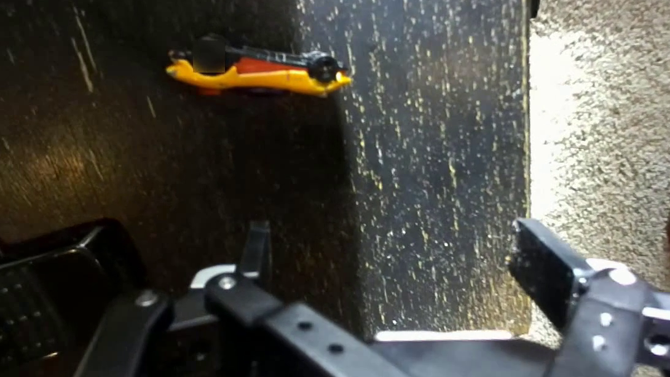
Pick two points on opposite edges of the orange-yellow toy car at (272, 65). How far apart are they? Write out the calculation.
True span ≈ 6.7 cm
Edge pixels: (170, 64), (343, 66)
Span in pixels = √((343 - 170)² + (66 - 64)²) = 173 px
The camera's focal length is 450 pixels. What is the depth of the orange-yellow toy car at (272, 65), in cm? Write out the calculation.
Depth = focal length × true span / span in pixels = 450 × 6.7 / 173 = 17.4 cm
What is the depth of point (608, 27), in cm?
62.3
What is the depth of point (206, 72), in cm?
17.3
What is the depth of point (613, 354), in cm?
8.1
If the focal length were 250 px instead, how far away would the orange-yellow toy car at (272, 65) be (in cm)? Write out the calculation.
Depth = focal length × true span / span in pixels = 250 × 6.7 / 173 = 9.7 cm
